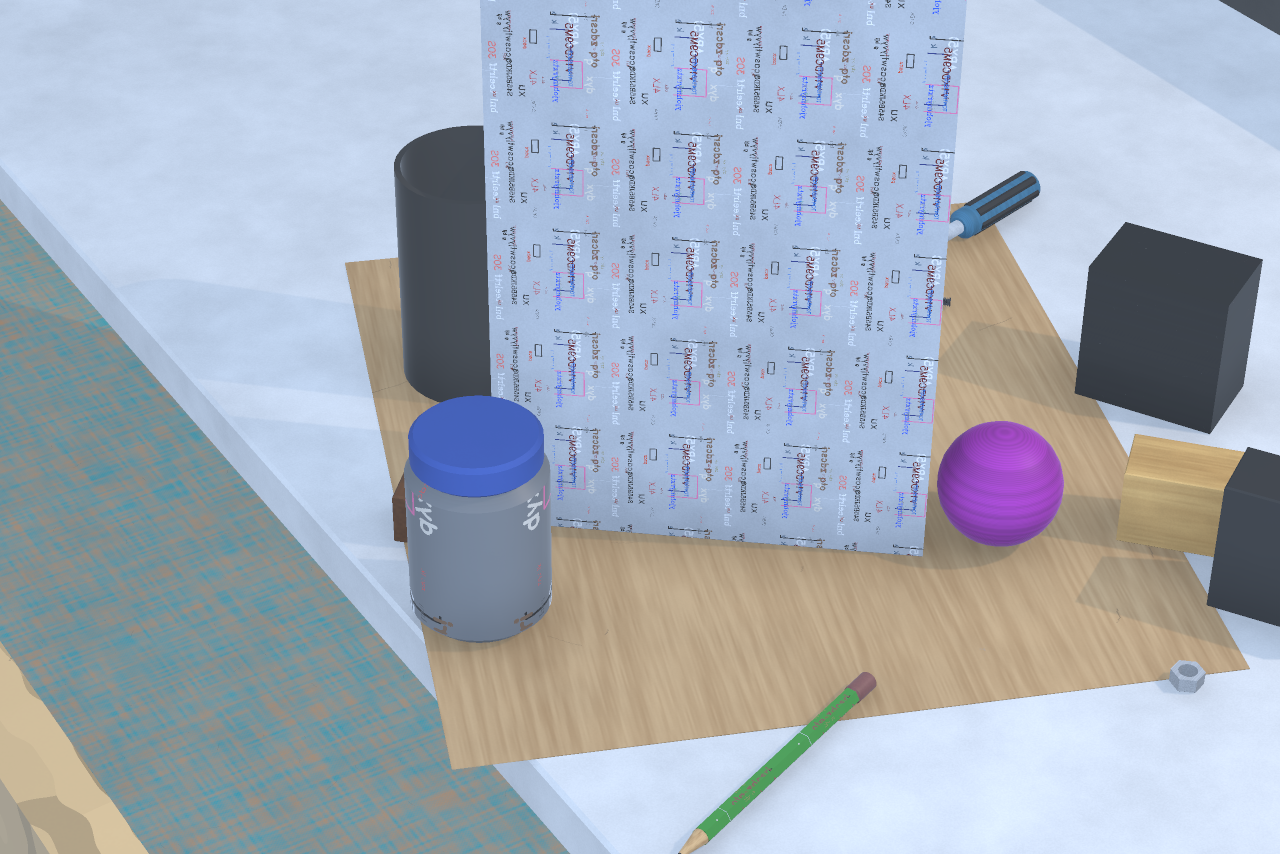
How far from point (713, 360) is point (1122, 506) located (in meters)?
0.202

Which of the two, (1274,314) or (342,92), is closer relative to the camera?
(1274,314)

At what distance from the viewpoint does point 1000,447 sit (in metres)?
1.265

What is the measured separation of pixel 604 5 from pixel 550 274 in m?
0.132

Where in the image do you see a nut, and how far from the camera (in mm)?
[1191, 673], 1221 mm

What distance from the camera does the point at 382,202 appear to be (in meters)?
1.544

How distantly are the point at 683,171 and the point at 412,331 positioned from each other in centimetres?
23.4

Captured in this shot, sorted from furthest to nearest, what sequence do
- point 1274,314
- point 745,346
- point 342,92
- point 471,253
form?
point 342,92 → point 1274,314 → point 471,253 → point 745,346

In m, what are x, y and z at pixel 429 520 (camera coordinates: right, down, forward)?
(-0.088, 0.039, 1.201)

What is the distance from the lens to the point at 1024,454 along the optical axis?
1.264 meters

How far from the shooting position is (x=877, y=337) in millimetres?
1225

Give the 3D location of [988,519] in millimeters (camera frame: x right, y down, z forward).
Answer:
(154, 41, 1266)

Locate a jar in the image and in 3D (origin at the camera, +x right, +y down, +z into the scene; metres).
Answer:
[478,519], at (-0.067, 0.039, 1.193)

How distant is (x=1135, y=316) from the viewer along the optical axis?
1.357m

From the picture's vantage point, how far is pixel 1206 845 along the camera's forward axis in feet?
3.735

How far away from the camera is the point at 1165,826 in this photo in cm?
114.7

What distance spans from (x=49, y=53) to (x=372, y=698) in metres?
0.814

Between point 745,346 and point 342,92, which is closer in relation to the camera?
point 745,346

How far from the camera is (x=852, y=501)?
1277 millimetres
